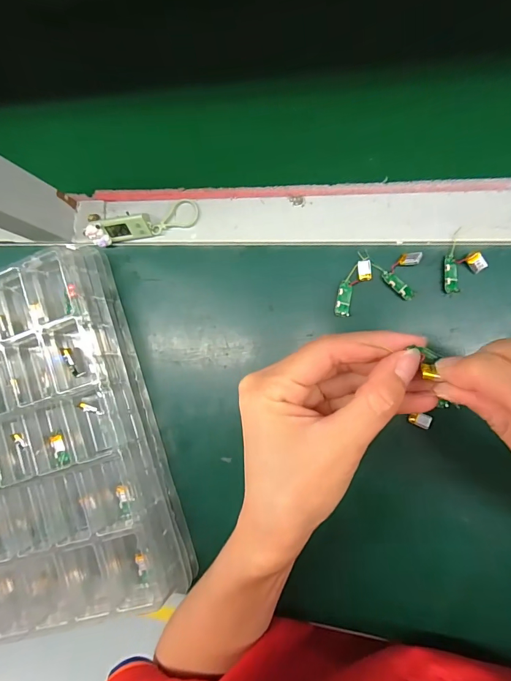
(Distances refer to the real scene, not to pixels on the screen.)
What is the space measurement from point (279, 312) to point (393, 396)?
6.31 inches

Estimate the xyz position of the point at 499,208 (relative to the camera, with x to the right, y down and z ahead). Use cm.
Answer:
(17.9, -9.7, 27.4)

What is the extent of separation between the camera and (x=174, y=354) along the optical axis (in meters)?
0.33

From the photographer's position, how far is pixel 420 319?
28.8 centimetres

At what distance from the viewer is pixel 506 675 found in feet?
0.82

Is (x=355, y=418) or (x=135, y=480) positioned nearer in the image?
(x=355, y=418)

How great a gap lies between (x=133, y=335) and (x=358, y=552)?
0.26m

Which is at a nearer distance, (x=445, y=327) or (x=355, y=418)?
(x=355, y=418)

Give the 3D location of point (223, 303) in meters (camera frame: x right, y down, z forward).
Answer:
(-0.027, -0.032, 0.321)

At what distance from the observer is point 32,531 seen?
0.33m

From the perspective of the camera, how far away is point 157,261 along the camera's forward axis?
334 mm

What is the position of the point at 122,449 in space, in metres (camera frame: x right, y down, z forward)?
(-0.104, 0.085, 0.292)

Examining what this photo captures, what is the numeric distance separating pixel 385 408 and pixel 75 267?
0.27 m

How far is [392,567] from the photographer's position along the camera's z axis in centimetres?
27.8

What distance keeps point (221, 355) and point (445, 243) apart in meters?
0.20

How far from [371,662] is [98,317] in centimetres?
32.0

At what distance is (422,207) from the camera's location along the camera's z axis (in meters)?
0.29

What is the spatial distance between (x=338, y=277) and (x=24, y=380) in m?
0.28

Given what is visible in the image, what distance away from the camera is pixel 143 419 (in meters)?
0.32

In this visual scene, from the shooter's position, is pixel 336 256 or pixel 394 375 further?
pixel 336 256

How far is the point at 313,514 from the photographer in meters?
0.17

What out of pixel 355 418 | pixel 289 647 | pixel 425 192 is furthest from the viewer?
pixel 425 192

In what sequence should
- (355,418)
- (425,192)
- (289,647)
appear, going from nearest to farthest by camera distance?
(355,418) → (289,647) → (425,192)
